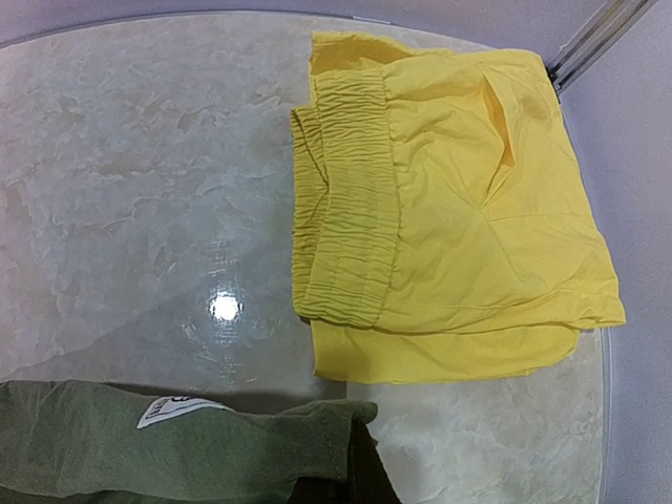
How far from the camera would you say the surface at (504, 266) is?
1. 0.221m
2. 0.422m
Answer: 1
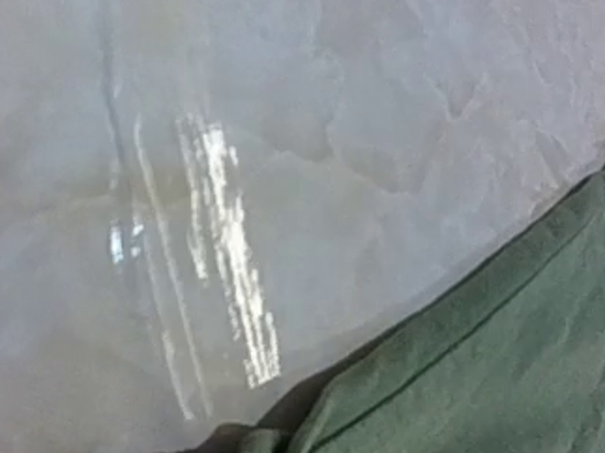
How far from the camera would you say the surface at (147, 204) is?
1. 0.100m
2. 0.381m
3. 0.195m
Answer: 1
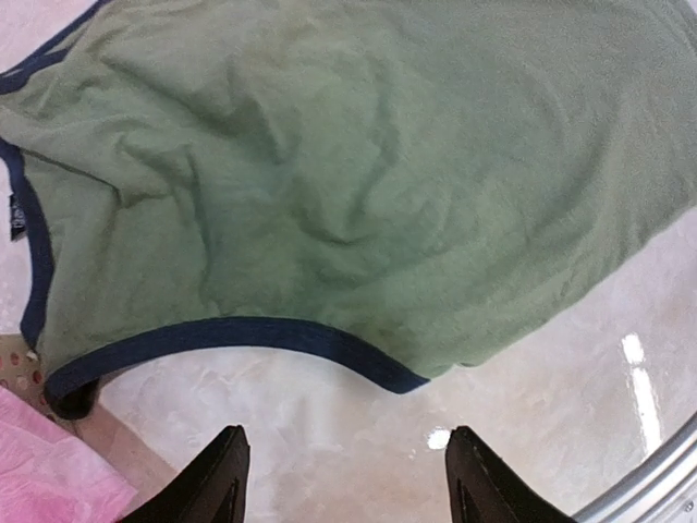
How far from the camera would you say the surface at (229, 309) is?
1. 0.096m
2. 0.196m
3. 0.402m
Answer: 2
